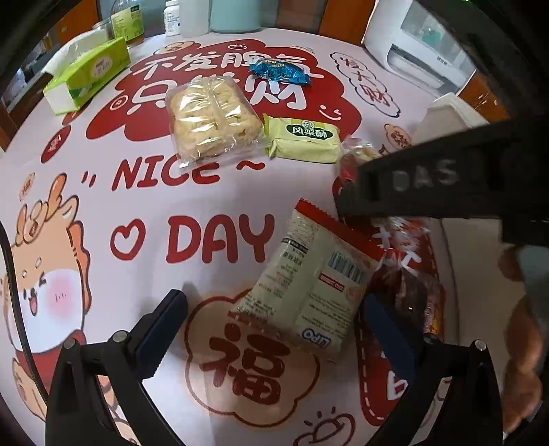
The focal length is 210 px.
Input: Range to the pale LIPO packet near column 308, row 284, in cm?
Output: 11.2
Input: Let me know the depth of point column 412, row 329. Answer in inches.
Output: 2.7
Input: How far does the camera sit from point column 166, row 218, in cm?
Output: 12.8
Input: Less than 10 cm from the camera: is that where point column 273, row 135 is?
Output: No.
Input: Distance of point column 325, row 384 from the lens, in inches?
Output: 4.1
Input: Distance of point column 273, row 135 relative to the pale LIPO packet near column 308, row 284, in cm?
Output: 10.9
